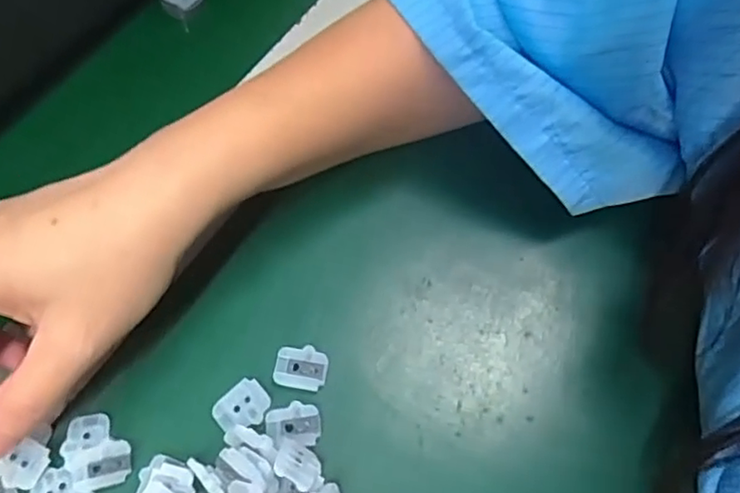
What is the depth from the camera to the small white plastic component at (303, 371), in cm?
25.4
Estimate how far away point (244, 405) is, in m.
0.245
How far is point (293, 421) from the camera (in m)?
0.238
